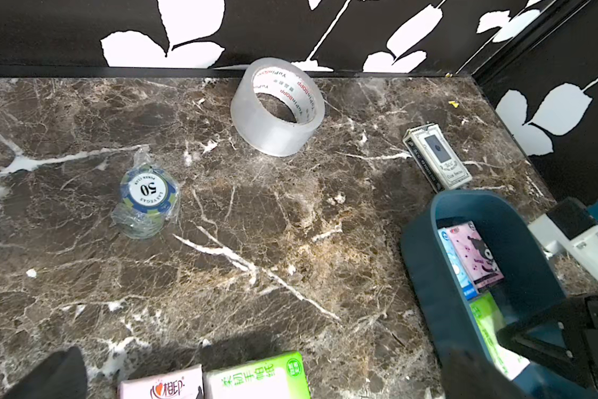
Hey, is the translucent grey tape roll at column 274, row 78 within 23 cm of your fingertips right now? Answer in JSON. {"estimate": false}
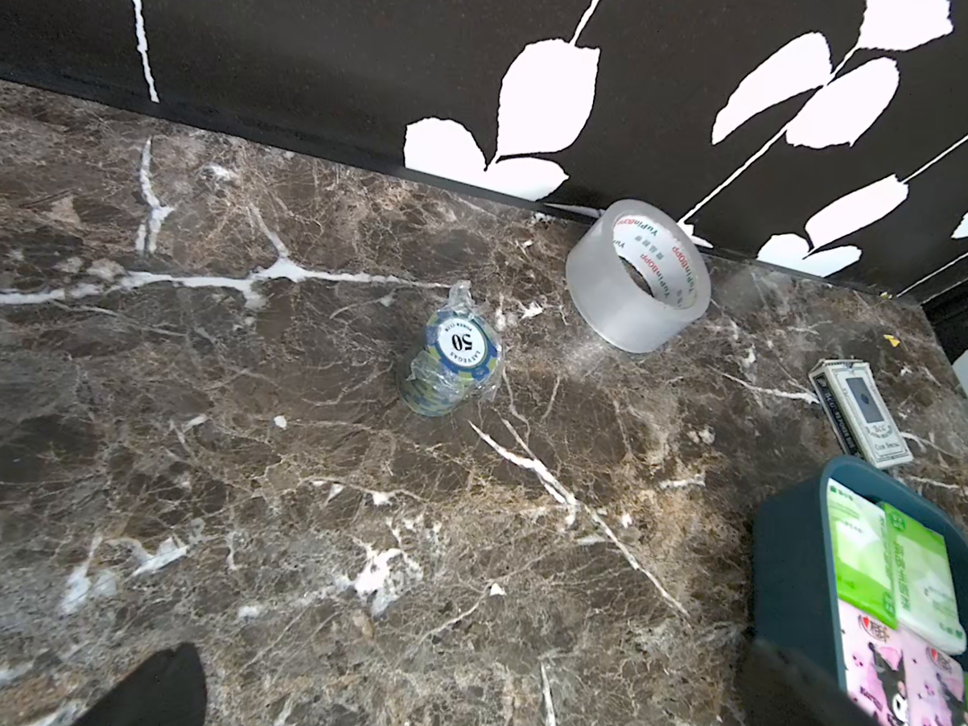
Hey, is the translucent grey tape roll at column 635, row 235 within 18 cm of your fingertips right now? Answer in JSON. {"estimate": false}
